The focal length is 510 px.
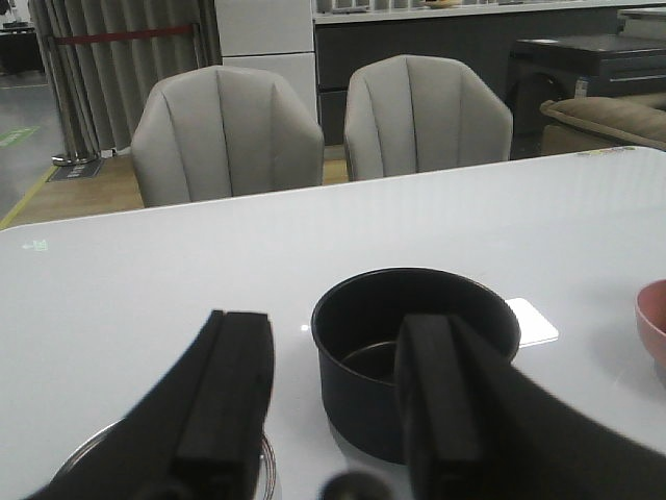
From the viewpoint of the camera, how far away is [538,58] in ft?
6.92

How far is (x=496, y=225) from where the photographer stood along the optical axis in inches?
30.76

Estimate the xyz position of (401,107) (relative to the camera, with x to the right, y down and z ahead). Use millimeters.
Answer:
(186, -329, 1412)

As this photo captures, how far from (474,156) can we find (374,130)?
0.960 feet

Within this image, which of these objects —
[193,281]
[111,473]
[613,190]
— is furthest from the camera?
[613,190]

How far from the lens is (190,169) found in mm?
1325

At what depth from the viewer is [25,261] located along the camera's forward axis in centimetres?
73.6

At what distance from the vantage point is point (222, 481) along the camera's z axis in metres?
0.07

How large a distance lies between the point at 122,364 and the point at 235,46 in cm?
276.1

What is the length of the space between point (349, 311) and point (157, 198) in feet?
2.95

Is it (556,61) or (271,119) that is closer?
(271,119)

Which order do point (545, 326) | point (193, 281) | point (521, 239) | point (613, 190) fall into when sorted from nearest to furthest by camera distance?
point (545, 326)
point (193, 281)
point (521, 239)
point (613, 190)

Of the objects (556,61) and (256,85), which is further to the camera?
(556,61)

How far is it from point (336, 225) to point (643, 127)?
1.17 metres

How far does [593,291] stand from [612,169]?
18.71 inches

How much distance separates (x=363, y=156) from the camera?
132.9 cm

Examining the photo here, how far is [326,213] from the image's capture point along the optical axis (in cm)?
85.0

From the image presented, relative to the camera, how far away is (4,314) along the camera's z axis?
0.62 meters

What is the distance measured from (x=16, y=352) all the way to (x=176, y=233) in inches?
11.65

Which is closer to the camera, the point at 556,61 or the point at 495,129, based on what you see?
the point at 495,129

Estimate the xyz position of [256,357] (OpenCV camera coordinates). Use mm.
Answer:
(-14, 23, 91)

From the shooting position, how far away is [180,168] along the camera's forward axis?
4.276ft

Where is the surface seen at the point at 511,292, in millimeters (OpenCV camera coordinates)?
(211, 78, 609)
